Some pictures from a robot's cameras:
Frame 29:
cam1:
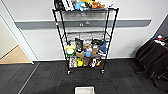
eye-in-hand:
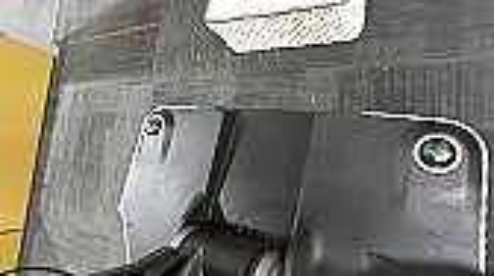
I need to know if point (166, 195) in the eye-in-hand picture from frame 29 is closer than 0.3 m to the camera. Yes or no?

no

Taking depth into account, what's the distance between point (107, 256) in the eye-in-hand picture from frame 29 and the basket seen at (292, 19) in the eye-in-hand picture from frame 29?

The distance is about 1.084 m.

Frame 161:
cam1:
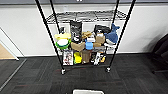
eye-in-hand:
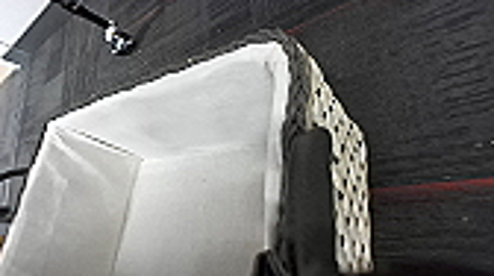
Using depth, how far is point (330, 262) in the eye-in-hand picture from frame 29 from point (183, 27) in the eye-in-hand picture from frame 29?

Just about 0.931 m.

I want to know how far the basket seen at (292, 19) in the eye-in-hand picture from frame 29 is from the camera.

I'd say 0.624 m.

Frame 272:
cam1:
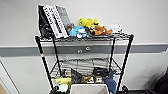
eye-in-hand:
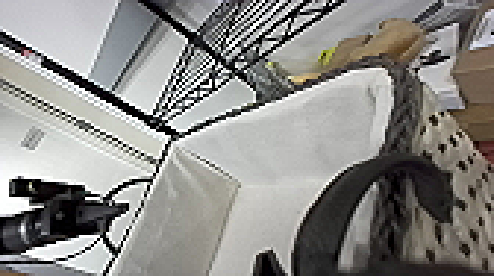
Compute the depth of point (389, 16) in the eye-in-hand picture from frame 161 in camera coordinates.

Point (389, 16) in the eye-in-hand picture from frame 161 sits about 0.409 m away.

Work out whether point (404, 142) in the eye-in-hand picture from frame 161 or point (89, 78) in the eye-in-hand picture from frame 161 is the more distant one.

It would be point (89, 78) in the eye-in-hand picture from frame 161.

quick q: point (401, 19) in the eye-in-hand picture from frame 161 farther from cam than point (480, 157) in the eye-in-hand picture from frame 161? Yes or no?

yes

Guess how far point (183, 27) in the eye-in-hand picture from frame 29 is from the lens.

That's 0.982 m.

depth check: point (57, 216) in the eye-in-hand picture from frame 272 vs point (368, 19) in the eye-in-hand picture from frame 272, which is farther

Point (368, 19) in the eye-in-hand picture from frame 272 is the more distant one.

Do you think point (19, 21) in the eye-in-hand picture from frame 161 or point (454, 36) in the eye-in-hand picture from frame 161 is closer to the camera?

Point (454, 36) in the eye-in-hand picture from frame 161, by the look of it.

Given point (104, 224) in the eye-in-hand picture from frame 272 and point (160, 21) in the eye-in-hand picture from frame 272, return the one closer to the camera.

Point (104, 224) in the eye-in-hand picture from frame 272 is the nearer one.

